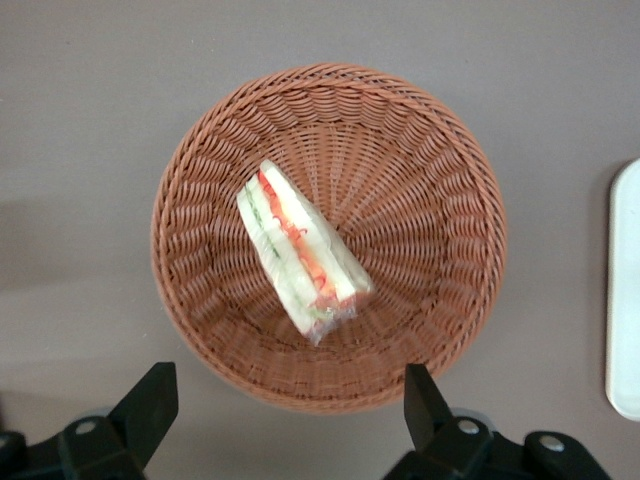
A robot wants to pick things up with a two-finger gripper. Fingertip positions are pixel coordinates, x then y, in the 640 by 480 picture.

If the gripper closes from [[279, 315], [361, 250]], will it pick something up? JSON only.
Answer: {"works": true}

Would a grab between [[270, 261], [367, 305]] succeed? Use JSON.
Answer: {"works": false, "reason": "slips"}

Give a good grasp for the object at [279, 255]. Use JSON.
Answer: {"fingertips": [[259, 294], [349, 230]]}

